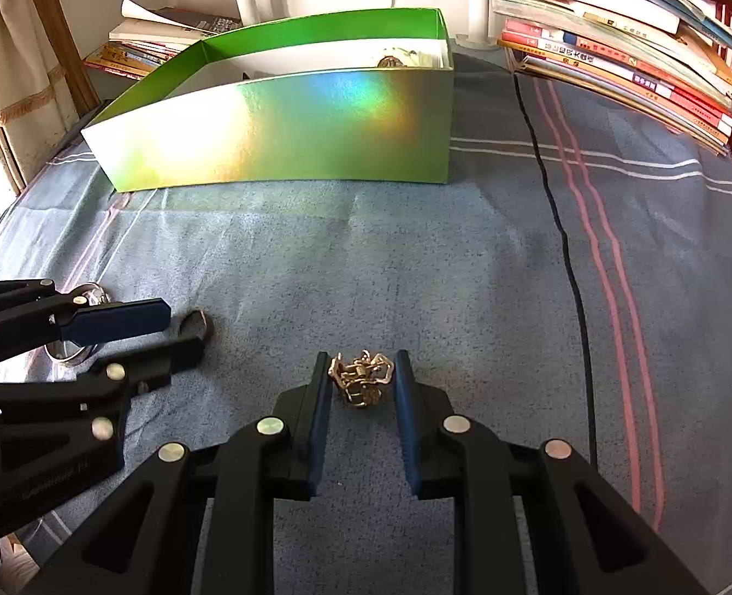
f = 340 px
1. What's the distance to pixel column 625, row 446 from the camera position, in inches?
Pixel column 625, row 446 sits about 3.8 in away.
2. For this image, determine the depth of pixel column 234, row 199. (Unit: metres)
Roughly 0.201 m.
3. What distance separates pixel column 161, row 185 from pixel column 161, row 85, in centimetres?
Roughly 13.4 cm in a straight line.
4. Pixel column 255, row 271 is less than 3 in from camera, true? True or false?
False.
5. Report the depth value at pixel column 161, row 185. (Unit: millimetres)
The depth is 216 mm.
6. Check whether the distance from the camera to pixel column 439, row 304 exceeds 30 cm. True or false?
False.
